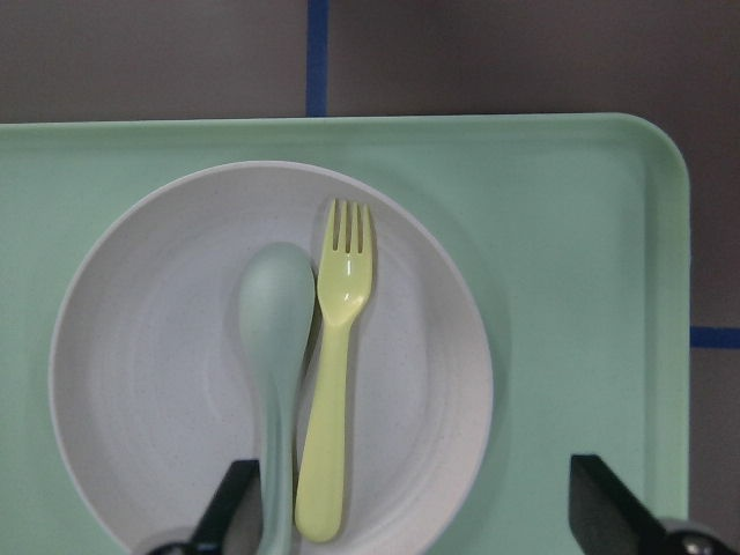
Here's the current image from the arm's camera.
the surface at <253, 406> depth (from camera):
26.4 cm
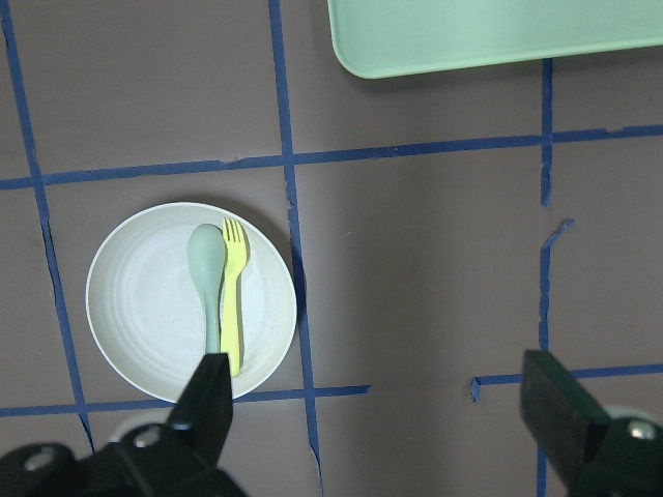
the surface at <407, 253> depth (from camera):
46.9 cm
